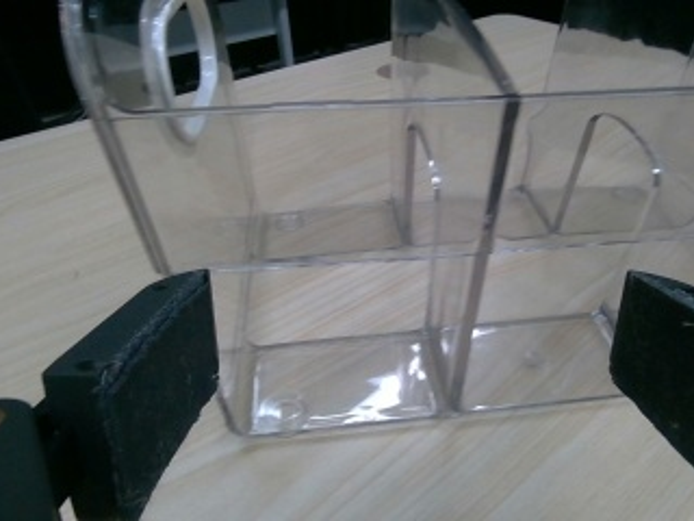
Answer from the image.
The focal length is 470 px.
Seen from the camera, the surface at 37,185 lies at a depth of 12.9 in.
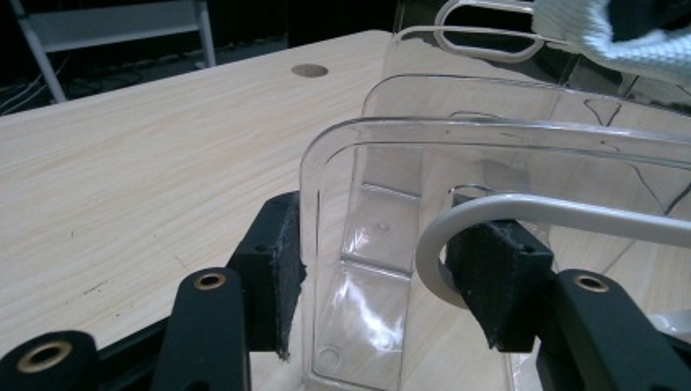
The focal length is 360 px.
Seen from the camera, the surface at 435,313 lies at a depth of 8.1 in.
